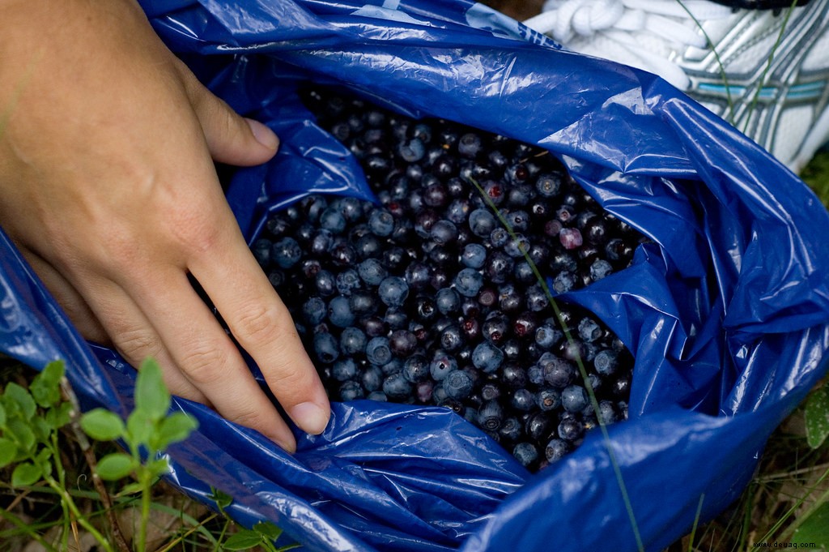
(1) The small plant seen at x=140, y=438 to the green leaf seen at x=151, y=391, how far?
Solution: approximately 17 millimetres
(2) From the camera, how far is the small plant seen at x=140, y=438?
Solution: approximately 382 millimetres
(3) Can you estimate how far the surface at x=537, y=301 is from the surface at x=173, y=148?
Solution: approximately 205 millimetres
